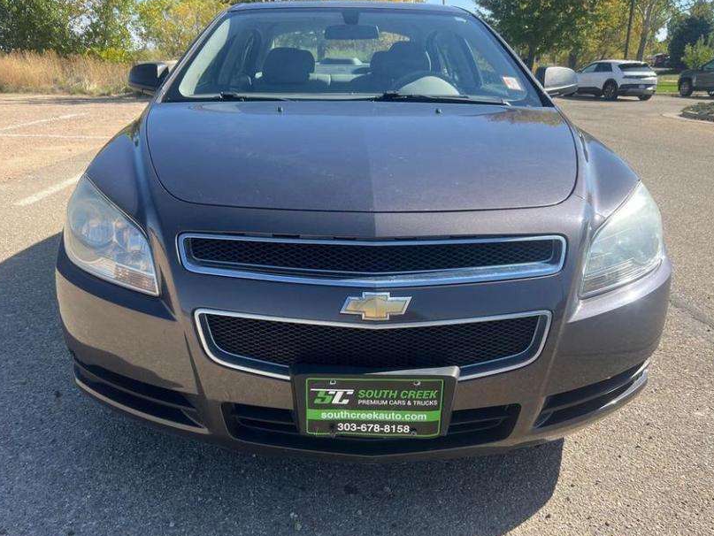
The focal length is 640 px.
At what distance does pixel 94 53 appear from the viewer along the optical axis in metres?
24.6

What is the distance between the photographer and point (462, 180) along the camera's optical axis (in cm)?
184

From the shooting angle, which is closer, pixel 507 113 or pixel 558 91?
pixel 507 113

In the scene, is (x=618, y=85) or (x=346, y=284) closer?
(x=346, y=284)

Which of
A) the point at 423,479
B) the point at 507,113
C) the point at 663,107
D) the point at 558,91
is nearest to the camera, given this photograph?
the point at 423,479

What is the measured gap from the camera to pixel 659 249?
78.4 inches

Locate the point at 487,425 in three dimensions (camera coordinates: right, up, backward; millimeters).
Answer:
(358, -436, -1773)

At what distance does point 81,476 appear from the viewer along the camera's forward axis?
2024 millimetres

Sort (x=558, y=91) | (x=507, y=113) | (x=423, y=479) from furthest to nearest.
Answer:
(x=558, y=91), (x=507, y=113), (x=423, y=479)

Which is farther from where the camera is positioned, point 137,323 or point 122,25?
point 122,25

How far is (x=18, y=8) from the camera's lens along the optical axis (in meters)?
24.0

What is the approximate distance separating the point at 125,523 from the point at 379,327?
980 millimetres

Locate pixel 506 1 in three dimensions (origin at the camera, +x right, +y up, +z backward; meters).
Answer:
(8.42, 15.03, -36.54)

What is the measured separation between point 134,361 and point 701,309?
3.04 meters

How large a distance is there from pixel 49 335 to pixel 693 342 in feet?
9.99

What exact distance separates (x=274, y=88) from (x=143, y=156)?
1019mm

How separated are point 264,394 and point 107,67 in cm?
2203

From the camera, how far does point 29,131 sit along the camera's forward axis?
10.1 m

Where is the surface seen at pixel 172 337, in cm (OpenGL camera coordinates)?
(-47, -18, -164)

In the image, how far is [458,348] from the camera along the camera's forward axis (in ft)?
5.33

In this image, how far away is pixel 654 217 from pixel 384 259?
0.96 meters

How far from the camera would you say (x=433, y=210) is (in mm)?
1698

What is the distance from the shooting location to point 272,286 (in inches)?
62.3
